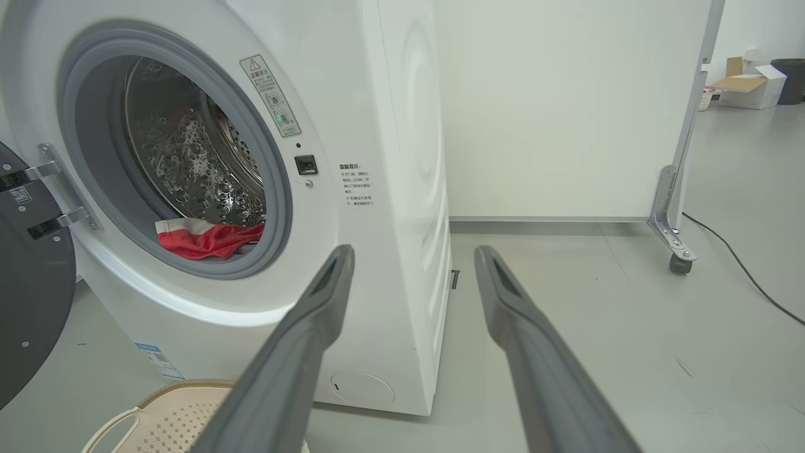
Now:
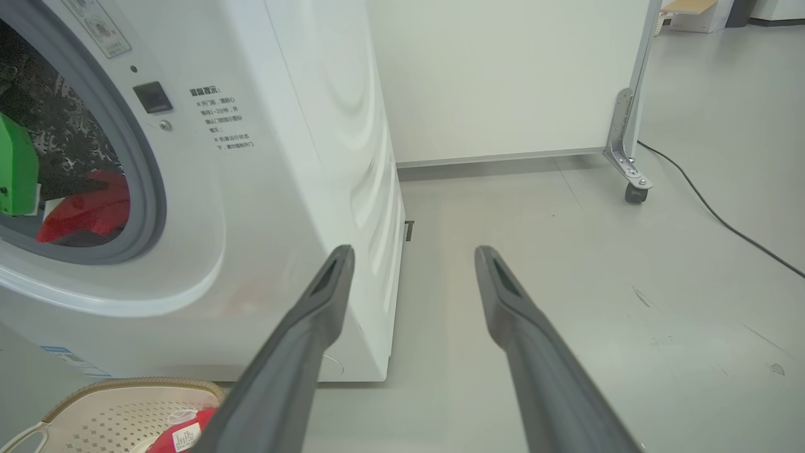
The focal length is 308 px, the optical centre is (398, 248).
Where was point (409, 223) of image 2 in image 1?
[455, 272]
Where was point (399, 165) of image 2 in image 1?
[451, 218]
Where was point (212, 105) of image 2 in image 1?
[351, 175]
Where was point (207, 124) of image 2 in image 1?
[344, 187]
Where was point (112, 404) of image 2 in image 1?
[191, 401]
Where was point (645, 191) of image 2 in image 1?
[689, 263]
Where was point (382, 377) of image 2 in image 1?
[427, 412]
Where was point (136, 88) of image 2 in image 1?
[296, 157]
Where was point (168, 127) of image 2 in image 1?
[311, 185]
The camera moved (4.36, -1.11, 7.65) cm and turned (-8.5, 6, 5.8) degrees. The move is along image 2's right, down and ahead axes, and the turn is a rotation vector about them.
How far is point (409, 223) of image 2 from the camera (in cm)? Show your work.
In image 1: (455, 272)
Lens distortion: small
Corrected for the turn = (455, 272) rotated by (8.5, -6, -5.8) degrees = (422, 222)
Shift in x = 422 - 409 = 13 px
Pixels from centre = 422 - 398 = 24 px
Depth = (focal length * move right - pixels from centre * move ahead) / shift = (308 * 4.36 - 24 * 7.65) / 13 = (1342.88 - 183.6) / 13 = 1159.28 / 13 = 89.2 cm
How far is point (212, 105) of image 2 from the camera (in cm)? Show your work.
In image 1: (351, 175)
Lens distortion: small
Corrected for the turn = (351, 175) rotated by (8.5, -6, -5.8) degrees = (304, 130)
Shift in x = 304 - 212 = 92 px
Pixels from centre = 304 - 398 = -94 px
Depth = (focal length * move right - pixels from centre * move ahead) / shift = (308 * 4.36 - (-94) * 7.65) / 92 = (1342.88 - (-719.1)) / 92 = 2061.98 / 92 = 22.4 cm
